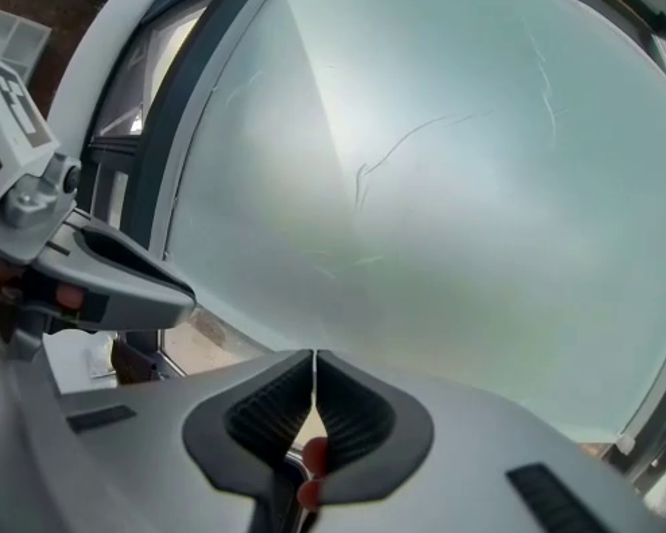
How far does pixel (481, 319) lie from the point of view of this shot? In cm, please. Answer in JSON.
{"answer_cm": 30.1}
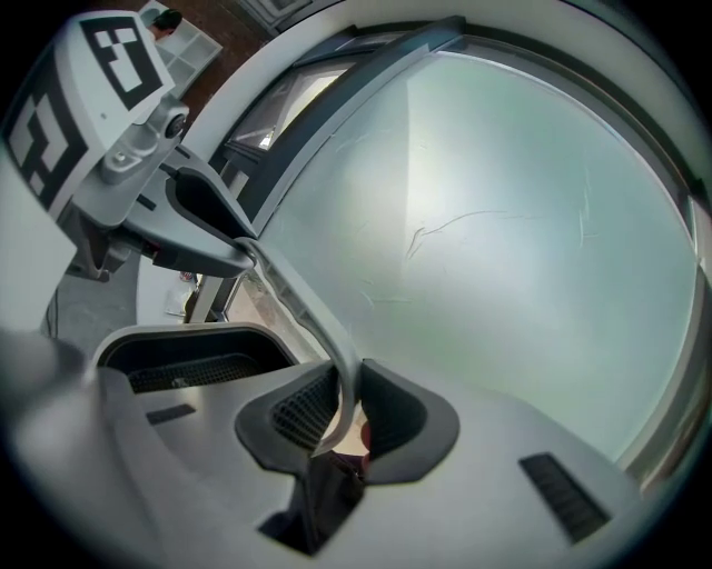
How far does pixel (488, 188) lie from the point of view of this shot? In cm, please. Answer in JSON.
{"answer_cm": 28.7}
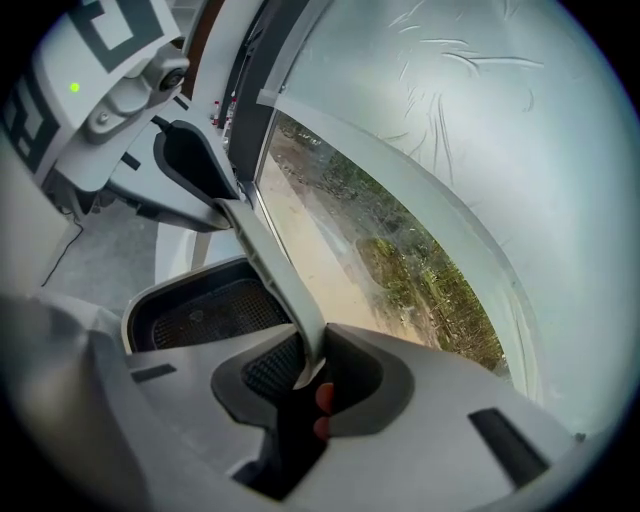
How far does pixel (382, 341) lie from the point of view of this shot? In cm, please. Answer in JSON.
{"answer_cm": 7.2}
